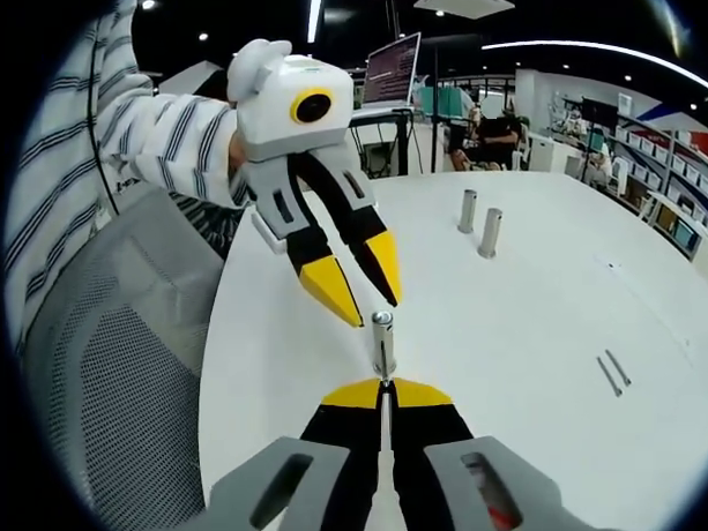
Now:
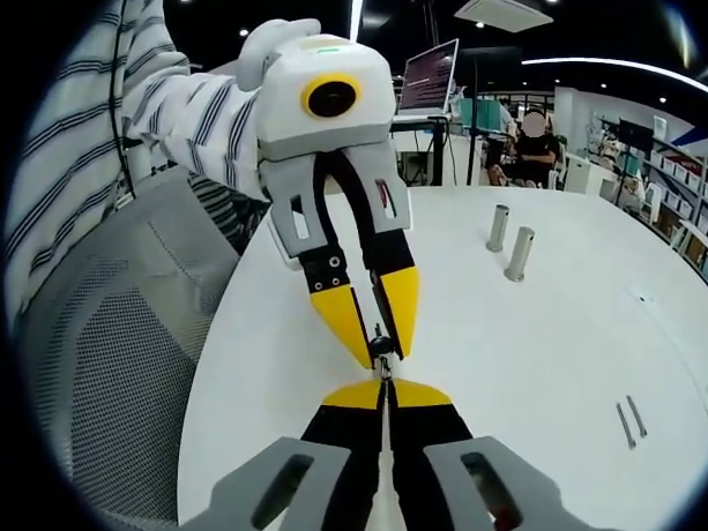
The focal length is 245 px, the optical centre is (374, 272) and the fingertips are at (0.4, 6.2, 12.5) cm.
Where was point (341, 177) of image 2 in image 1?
[308, 175]
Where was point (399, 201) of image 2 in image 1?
[364, 185]
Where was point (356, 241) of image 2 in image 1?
[332, 226]
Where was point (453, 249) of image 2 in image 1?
[426, 234]
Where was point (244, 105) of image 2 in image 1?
[212, 121]
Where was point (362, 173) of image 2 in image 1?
[330, 167]
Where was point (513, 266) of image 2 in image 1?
[485, 244]
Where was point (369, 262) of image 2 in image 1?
[347, 238]
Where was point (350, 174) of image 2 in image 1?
[320, 169]
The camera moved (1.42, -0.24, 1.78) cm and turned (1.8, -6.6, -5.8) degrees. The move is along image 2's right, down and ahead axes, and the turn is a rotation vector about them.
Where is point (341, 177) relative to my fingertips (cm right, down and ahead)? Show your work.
Match in image 1: (308, 175)
Lens distortion: small
Corrected for the turn = (308, 175) rotated by (-1.8, 6.6, 5.8) degrees = (347, 181)
Shift in x = 347 - 341 = 6 px, too small to triangulate
Depth ≈ 14.3 cm
Right of the camera ≈ -2.1 cm
Down from the camera ≈ -5.9 cm
From the fingertips = (right, down, depth) - fingertips = (-2.1, -5.9, 14.3) - (0.4, 6.2, 12.5) = (-2.5, -12.1, 1.8) cm
Between the fingers? no
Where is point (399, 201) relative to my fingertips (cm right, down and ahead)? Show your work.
Match in image 1: (364, 185)
Lens distortion: small
Corrected for the turn = (364, 185) rotated by (-1.8, 6.6, 5.8) degrees = (401, 194)
Shift in y = 194 - 201 = -7 px, too small to triangulate
Depth ≈ 13.2 cm
Right of the camera = (x - centre x) * depth / focal length = (399 - 374) * 13.2 / 245 = 1.3 cm
Down from the camera = (y - centre y) * depth / focal length = (201 - 272) * 13.2 / 245 = -3.8 cm
From the fingertips = (right, down, depth) - fingertips = (1.3, -3.8, 13.2) - (0.4, 6.2, 12.5) = (0.9, -10.0, 0.7) cm
Between the fingers? no
